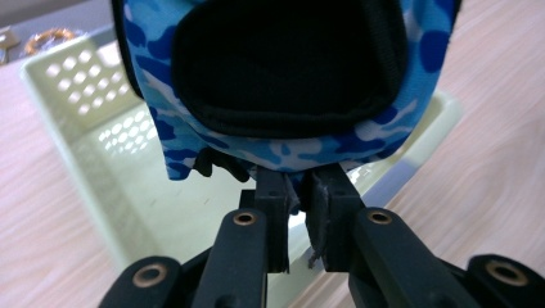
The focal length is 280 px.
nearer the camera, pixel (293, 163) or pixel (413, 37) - Pixel (413, 37).
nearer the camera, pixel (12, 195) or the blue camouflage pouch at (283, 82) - The blue camouflage pouch at (283, 82).
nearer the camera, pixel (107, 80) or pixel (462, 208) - Pixel (462, 208).
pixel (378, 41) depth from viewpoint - 2.5 inches.
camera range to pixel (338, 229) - 3.0 inches.
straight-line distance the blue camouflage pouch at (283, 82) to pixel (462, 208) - 8.5 inches.
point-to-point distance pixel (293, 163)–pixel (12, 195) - 11.7 inches.
